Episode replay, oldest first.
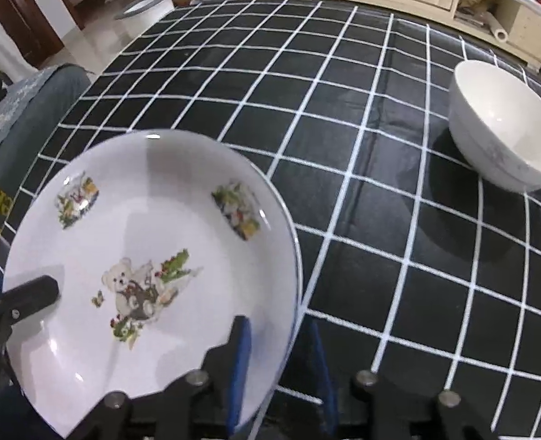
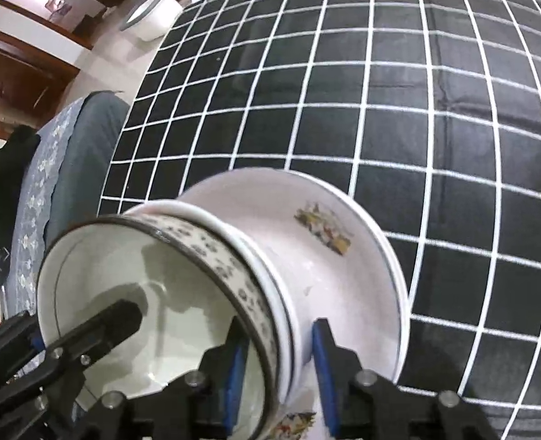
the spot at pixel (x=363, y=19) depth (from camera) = 0.184 m
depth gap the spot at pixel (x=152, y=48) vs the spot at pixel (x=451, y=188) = 1.071 m
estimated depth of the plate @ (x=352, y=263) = 0.119 m
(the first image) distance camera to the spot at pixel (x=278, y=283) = 0.115 m
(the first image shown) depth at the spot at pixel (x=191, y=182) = 0.150 m
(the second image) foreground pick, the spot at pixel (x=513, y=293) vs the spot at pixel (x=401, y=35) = the spot at pixel (x=513, y=293)
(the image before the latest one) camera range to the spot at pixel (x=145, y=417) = 0.057 m
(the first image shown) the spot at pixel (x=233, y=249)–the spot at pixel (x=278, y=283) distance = 0.035 m
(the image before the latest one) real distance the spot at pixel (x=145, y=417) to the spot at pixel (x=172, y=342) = 0.071 m
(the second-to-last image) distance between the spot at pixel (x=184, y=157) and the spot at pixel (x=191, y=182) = 0.014 m
